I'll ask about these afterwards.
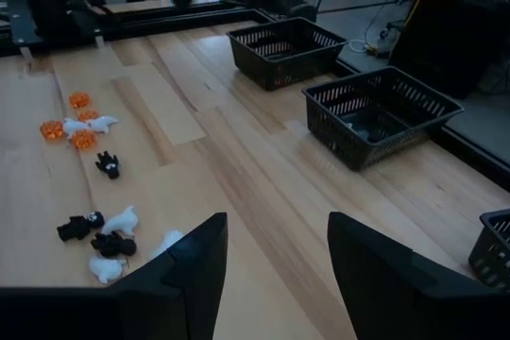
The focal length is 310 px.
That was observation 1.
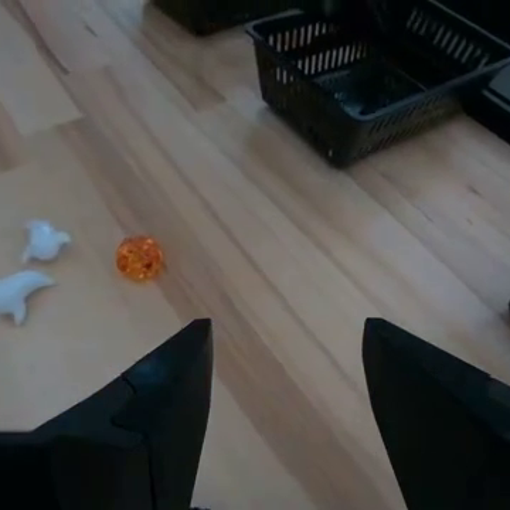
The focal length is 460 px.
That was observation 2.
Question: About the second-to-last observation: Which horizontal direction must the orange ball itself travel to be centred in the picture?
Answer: Right.

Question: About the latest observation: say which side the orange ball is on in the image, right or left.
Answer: Left.

